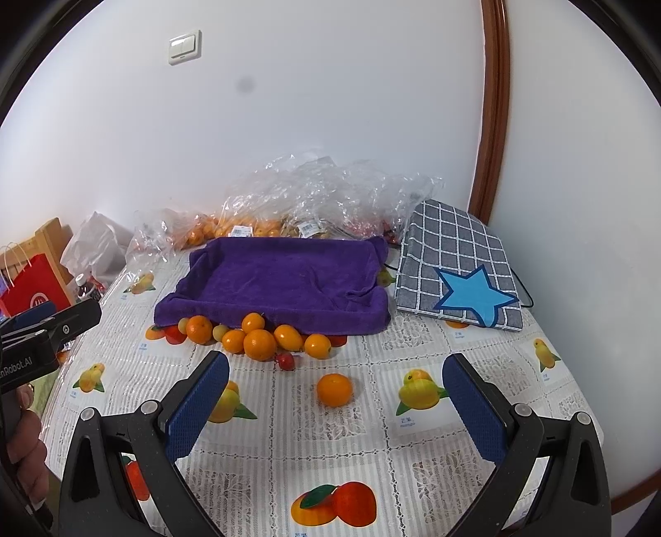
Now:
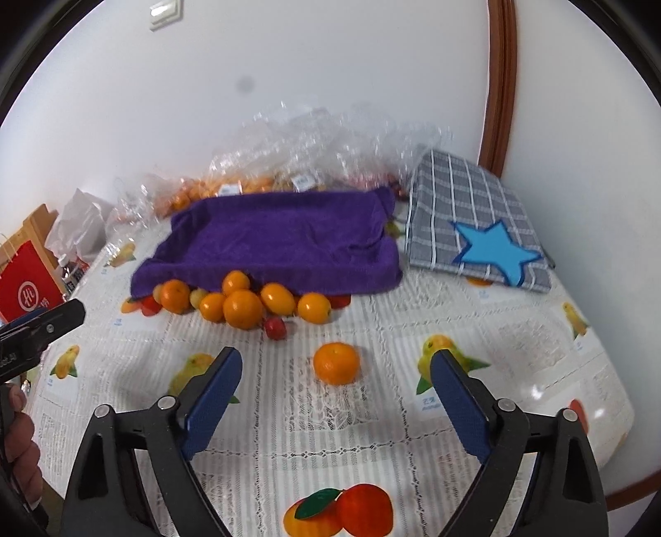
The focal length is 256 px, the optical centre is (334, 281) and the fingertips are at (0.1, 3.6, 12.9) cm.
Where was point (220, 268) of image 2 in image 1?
[238, 308]
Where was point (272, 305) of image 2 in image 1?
[283, 342]
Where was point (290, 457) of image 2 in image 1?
[297, 460]
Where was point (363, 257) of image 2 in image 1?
[358, 303]
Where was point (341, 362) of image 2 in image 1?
[337, 388]
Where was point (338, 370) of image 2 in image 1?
[335, 395]
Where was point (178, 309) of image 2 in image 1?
[202, 341]
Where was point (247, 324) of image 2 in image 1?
[264, 357]
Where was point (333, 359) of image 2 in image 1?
[331, 386]
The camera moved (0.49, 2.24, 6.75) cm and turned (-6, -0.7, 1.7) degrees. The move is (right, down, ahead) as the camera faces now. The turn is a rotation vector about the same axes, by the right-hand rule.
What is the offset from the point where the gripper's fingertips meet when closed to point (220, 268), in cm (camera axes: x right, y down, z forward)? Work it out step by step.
Same point in image 1: (238, 308)
Lens distortion: too large to triangulate
Depth ≈ 28.2 cm
Right of the camera ≈ -13.5 cm
Down from the camera ≈ -1.6 cm
From the fingertips = (right, down, depth) - fingertips = (-13.5, -1.6, 28.2) - (0.1, 3.6, 12.9) = (-13.6, -5.2, 15.3) cm
Between the fingers? no
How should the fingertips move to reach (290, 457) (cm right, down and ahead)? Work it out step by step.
Same point in image 1: (297, 460)
Lens distortion: too large to triangulate
Depth ≈ 16.7 cm
Right of the camera ≈ -3.6 cm
Down from the camera ≈ 14.1 cm
From the fingertips = (right, down, depth) - fingertips = (-3.6, 14.1, 16.7) - (0.1, 3.6, 12.9) = (-3.7, 10.5, 3.8) cm
Between the fingers? no
